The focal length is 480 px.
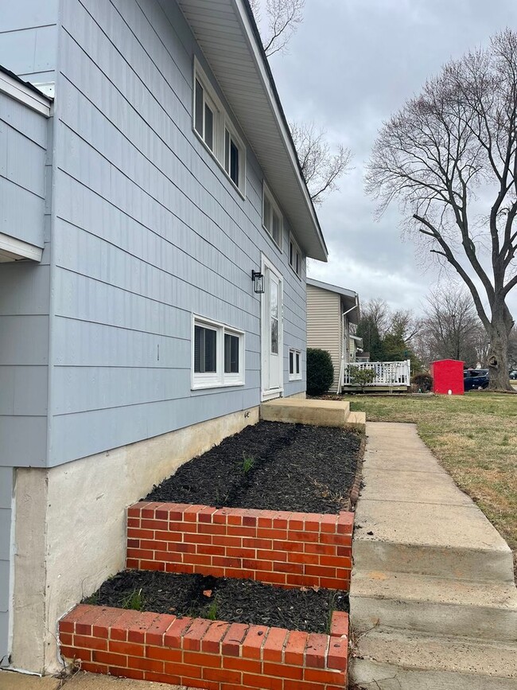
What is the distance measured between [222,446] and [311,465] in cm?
105

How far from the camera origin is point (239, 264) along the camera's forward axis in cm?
627

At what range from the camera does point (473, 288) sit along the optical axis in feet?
81.0

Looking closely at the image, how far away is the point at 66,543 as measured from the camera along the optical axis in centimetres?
245

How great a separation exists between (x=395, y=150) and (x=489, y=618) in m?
25.9

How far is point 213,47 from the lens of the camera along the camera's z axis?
15.0 ft

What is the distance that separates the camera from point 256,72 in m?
4.85

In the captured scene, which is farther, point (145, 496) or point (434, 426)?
point (434, 426)

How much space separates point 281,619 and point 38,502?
1.38 m

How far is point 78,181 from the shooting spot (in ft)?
8.59

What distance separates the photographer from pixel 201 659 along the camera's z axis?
226 cm

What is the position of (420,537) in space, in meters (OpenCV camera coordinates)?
(1.06, 1.26, 3.13)

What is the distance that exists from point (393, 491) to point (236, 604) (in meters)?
2.18

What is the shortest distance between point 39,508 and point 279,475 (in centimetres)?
234

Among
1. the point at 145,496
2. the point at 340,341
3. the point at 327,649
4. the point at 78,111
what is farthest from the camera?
the point at 340,341

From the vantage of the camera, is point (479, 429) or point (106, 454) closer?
point (106, 454)

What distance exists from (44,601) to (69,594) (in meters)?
0.19

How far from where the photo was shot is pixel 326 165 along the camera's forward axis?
20922 mm

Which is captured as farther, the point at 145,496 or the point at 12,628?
the point at 145,496

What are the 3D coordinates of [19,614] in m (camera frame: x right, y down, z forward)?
(-1.15, 1.30, 2.31)

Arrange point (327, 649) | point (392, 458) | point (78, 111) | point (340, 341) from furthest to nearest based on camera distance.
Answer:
point (340, 341) > point (392, 458) > point (78, 111) > point (327, 649)

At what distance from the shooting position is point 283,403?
7.71 m

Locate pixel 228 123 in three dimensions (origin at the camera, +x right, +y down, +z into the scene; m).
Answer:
(-0.36, -2.66, 5.74)
